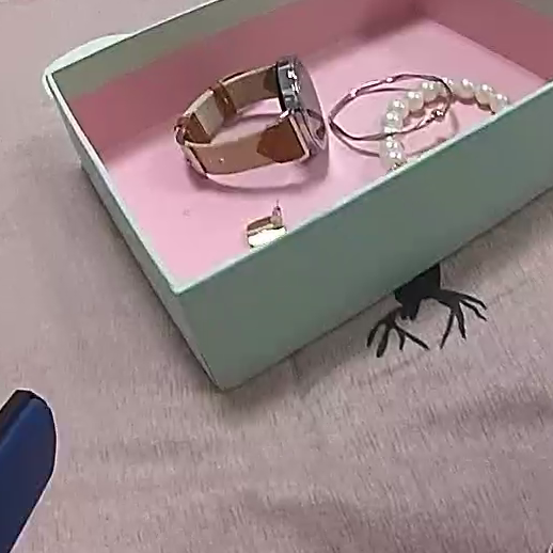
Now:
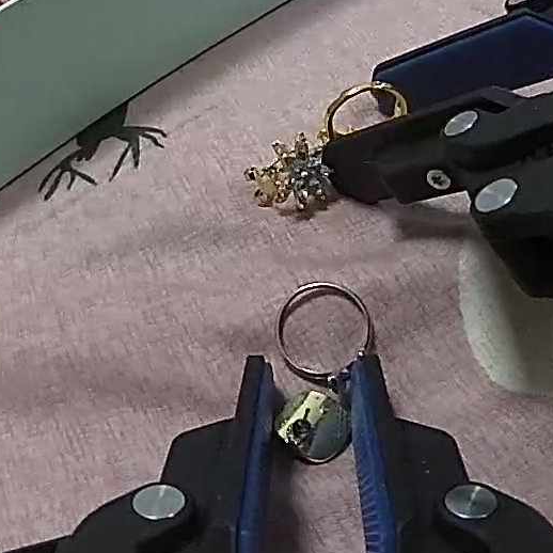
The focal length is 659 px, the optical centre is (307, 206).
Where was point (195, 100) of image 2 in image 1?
[504, 273]
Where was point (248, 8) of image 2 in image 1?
[542, 183]
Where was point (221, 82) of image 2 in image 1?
[524, 257]
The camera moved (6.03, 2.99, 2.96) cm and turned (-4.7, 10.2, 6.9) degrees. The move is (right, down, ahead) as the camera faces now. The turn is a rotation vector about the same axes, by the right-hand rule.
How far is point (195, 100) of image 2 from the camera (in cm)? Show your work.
Same point in image 1: (504, 273)
Lens distortion: too large to triangulate
Depth ≈ 18.8 cm
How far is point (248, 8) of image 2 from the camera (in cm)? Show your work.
Same point in image 1: (542, 183)
Lens distortion: too large to triangulate
Depth ≈ 20.8 cm
